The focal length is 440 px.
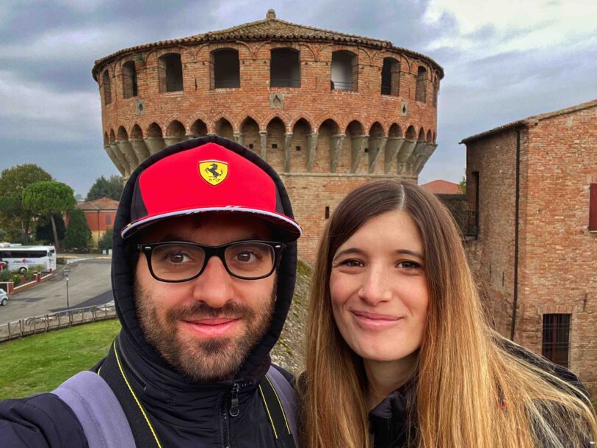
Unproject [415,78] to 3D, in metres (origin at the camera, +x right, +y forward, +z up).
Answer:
(4.14, 15.79, 5.14)

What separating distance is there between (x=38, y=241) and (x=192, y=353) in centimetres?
6124

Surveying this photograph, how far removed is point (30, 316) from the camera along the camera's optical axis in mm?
22167

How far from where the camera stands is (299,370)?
2490 mm

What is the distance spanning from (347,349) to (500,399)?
71 centimetres

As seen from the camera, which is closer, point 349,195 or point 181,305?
point 181,305

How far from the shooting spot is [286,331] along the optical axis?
28.3ft

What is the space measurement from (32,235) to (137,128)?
159ft

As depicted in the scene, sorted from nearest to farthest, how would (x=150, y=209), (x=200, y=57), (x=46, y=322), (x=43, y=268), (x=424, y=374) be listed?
(x=150, y=209) < (x=424, y=374) < (x=200, y=57) < (x=46, y=322) < (x=43, y=268)

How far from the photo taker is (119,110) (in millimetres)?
15068

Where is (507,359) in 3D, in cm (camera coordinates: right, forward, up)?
(93, 198, -61)

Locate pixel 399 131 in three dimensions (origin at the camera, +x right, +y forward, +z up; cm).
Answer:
(345, 1531, 316)

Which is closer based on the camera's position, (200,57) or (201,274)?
(201,274)

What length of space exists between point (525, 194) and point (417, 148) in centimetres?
414

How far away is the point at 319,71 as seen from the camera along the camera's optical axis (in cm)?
1390

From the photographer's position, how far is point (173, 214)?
146 centimetres

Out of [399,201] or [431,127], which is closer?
[399,201]

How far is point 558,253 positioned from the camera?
1384cm

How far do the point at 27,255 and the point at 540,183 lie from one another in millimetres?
40214

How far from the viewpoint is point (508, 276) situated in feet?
48.9

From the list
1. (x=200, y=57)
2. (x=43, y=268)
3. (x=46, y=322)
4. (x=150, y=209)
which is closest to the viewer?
(x=150, y=209)

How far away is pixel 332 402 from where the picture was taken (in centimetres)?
205

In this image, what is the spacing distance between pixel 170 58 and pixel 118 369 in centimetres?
1547
